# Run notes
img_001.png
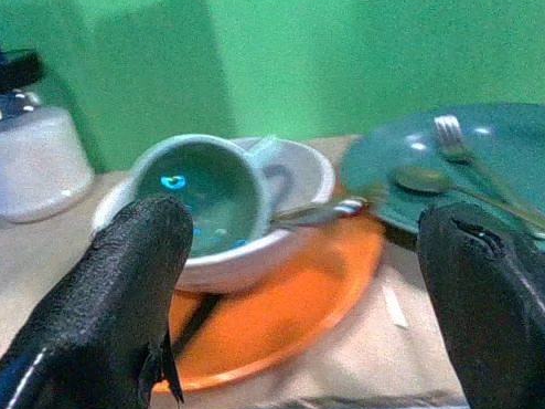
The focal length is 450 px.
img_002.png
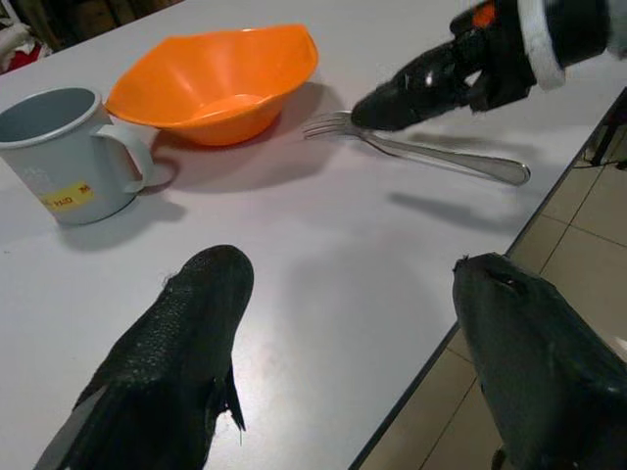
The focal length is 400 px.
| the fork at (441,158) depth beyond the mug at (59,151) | 5.3 cm |
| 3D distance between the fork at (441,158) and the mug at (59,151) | 26.8 cm |
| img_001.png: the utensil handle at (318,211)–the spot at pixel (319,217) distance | 0.3 cm |
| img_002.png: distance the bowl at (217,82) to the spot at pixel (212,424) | 38.9 cm |
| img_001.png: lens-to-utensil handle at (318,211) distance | 22.6 cm |
